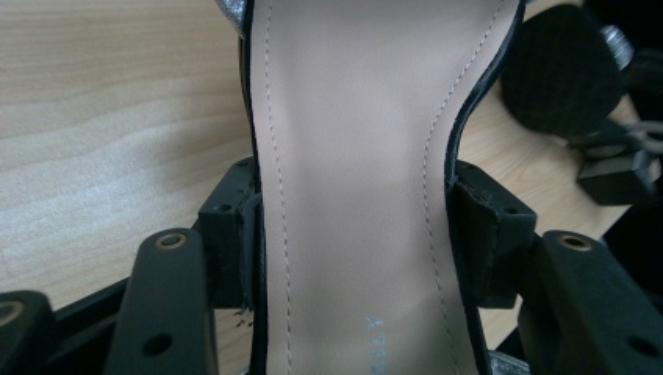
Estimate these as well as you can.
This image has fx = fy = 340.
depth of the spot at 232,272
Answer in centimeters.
roughly 7.7 cm
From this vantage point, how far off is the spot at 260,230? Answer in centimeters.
roughly 8.3 cm
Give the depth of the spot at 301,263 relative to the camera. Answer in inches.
roughly 3.3 in
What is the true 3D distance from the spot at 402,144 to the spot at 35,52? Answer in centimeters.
roughly 17.2 cm
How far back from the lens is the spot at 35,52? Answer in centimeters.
roughly 15.3 cm
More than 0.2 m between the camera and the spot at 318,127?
no
